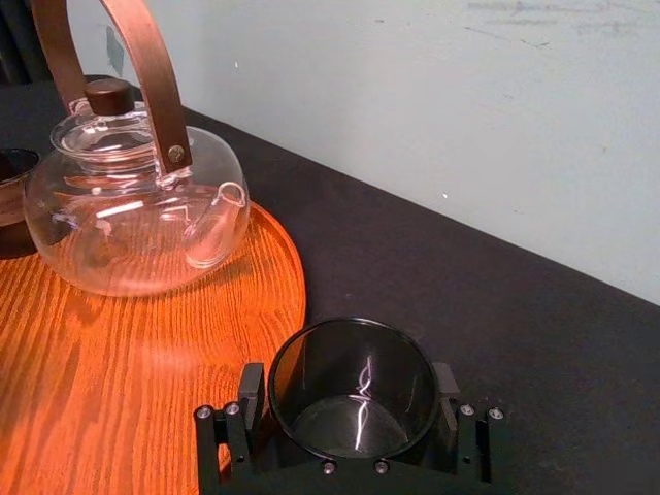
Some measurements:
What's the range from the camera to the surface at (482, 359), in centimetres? 23.8 centimetres
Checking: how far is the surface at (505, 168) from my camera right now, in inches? 12.5 inches
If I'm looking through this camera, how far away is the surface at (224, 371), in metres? 0.226 metres
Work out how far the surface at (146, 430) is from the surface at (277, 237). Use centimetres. 16.4 centimetres
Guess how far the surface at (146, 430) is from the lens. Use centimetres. 19.8 centimetres
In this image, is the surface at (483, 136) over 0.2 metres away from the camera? yes
